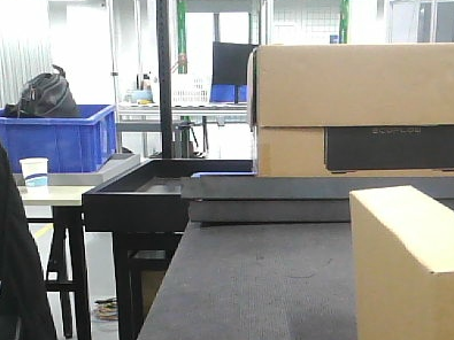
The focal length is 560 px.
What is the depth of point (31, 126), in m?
1.732
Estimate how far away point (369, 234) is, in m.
0.426
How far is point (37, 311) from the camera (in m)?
1.068
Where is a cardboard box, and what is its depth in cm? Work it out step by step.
Location: (429, 109)
Opposite edges: (394, 44), (394, 175)
Apparent size = 175 − 44 = 131 px
Actual size ≈ 22.4 cm
Depth = focal length × actual size ÷ apparent size = 560 × 22.4 ÷ 131 = 95.8 cm
